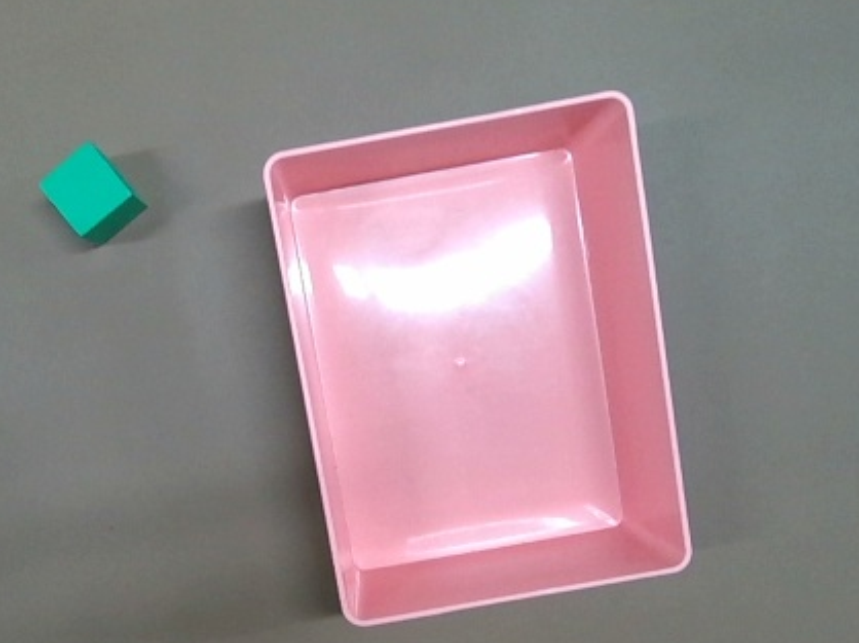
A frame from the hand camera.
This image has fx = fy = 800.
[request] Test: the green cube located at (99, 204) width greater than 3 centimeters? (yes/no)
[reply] Yes
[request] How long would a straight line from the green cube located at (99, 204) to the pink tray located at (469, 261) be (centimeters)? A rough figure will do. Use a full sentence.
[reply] Going straight from the green cube located at (99, 204) to the pink tray located at (469, 261) covers 28 centimeters.
